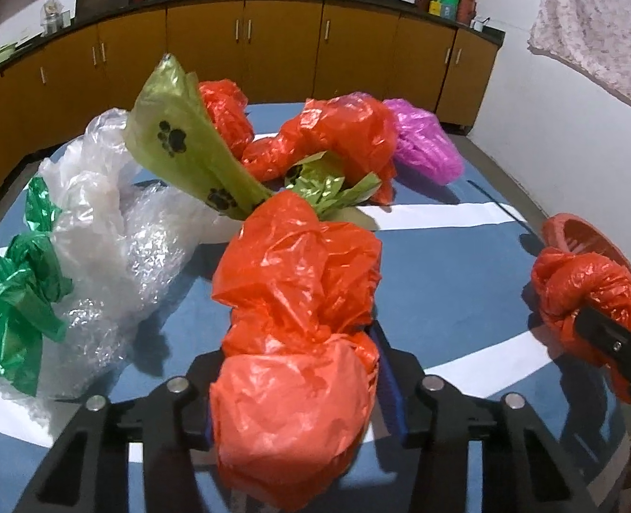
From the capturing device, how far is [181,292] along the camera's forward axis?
0.153 m

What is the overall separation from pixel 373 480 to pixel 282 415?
3.00 inches

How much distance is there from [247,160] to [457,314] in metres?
0.190

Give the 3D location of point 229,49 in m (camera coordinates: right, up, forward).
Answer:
(-0.410, 1.011, 1.107)

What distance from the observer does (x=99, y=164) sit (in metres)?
0.155

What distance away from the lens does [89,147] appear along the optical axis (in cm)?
15.2

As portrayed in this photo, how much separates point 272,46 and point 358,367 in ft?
4.996

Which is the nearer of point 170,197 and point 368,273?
point 368,273

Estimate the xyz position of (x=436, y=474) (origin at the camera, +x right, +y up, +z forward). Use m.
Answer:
(0.025, -0.044, 0.043)

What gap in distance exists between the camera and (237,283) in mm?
89

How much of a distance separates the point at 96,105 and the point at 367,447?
1.780 m

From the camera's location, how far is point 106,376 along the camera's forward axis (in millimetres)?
112

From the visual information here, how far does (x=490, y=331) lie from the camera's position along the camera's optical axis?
0.154m

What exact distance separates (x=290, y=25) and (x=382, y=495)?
1.578 meters

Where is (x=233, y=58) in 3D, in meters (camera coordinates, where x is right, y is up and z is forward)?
(-0.395, 0.977, 1.150)

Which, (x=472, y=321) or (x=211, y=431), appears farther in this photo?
(x=472, y=321)

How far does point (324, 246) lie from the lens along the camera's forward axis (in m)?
0.100

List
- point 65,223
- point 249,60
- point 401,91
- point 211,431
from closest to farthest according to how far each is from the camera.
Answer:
1. point 211,431
2. point 65,223
3. point 249,60
4. point 401,91

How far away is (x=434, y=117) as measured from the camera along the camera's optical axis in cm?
22.4

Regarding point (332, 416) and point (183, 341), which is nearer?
point (332, 416)

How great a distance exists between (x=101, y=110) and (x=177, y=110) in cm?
165.8

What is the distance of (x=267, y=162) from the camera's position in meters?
0.215

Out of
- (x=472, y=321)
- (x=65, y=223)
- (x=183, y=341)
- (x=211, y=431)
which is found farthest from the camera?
(x=472, y=321)
